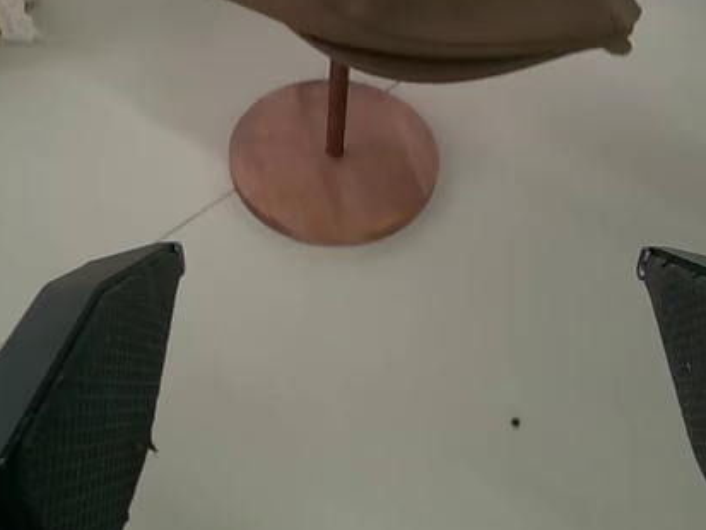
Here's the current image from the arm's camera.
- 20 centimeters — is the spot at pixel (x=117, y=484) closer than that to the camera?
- Yes
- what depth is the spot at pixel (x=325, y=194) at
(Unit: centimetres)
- Around 40.4 centimeters.
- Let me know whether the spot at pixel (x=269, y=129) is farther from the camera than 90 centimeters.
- No
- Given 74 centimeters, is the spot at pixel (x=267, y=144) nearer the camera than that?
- Yes
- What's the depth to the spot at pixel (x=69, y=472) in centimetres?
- Somewhere near 6.7 centimeters.
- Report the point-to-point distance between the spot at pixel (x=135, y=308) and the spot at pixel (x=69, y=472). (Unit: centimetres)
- Straight line: 2.3 centimeters.
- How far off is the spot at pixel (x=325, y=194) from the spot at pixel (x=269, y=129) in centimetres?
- I'd say 6.2 centimeters.
